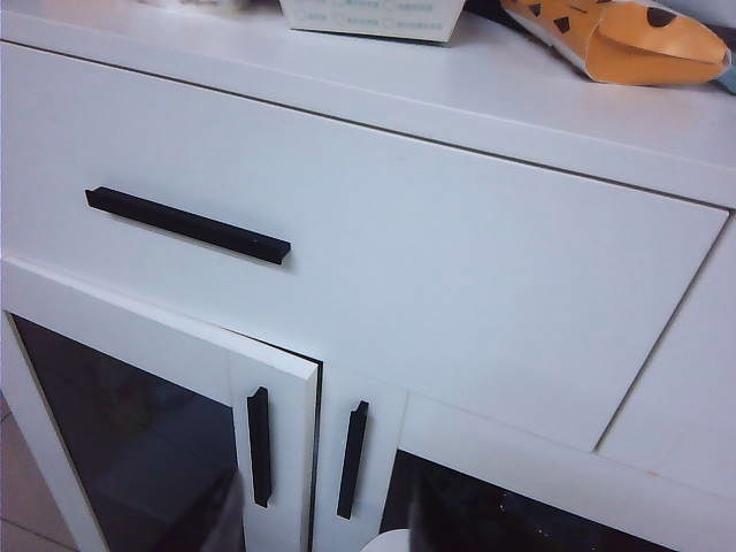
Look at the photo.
- The orange spotted packet at [621, 41] sideways from the fingers: how far in mm?
- right 144 millimeters
- How far past the fingertips, in the pointing direction, is the white box at [368, 17] in mm?
- 310 millimeters
- Along the approach axis only, how far from the fingertips to the orange spotted packet at [621, 41] in mm?
- 265 millimeters
